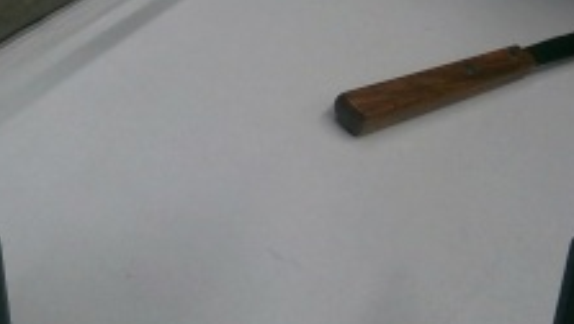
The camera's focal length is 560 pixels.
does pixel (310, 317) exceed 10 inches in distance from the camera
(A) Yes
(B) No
B
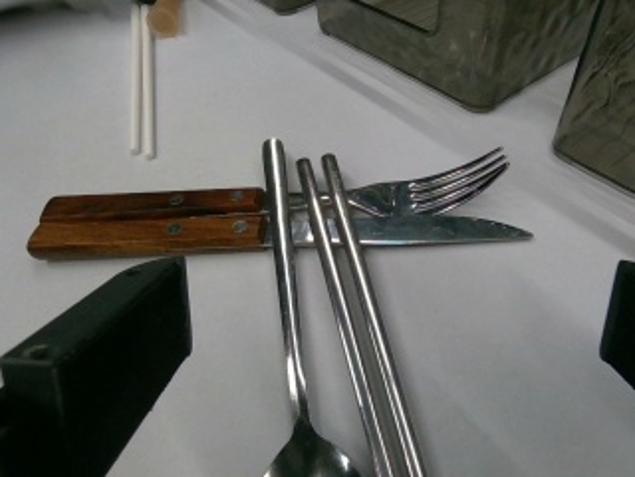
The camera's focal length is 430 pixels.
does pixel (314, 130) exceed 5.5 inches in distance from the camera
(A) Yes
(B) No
A
